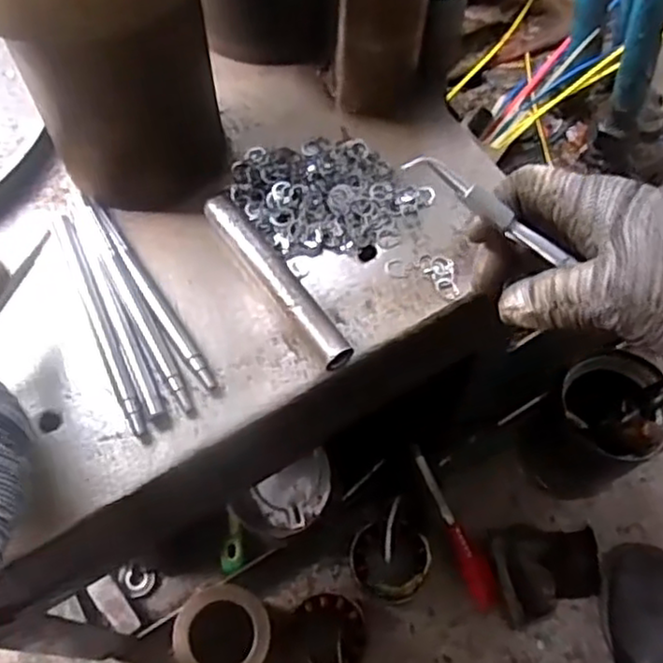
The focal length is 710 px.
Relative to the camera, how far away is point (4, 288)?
401mm

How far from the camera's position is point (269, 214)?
1.548 ft

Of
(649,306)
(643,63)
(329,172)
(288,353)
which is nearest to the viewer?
(649,306)

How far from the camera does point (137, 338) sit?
431 mm

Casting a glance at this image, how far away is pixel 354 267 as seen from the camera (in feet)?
1.541

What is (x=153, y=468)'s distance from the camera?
408 mm

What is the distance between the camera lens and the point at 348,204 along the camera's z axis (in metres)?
0.475

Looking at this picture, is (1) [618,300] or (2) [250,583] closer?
(1) [618,300]

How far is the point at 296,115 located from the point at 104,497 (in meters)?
0.299

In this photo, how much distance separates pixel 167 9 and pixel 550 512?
0.698 metres

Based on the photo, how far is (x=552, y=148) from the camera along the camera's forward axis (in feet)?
2.064

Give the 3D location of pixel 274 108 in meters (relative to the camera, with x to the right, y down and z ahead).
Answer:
(-0.042, -0.164, 0.524)

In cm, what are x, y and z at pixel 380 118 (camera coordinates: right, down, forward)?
(3.6, -15.9, 53.1)

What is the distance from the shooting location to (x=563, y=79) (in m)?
0.597

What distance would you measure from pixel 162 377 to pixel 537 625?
0.561m

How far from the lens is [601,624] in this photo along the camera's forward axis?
782 millimetres

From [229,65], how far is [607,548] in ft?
2.158

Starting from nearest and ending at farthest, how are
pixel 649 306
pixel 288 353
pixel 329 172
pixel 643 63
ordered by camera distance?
pixel 649 306, pixel 288 353, pixel 329 172, pixel 643 63

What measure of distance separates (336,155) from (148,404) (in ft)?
0.705

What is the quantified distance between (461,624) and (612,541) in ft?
0.656

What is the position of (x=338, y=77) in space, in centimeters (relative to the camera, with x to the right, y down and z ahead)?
(0.5, -18.7, 52.1)

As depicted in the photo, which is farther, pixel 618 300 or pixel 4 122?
pixel 4 122
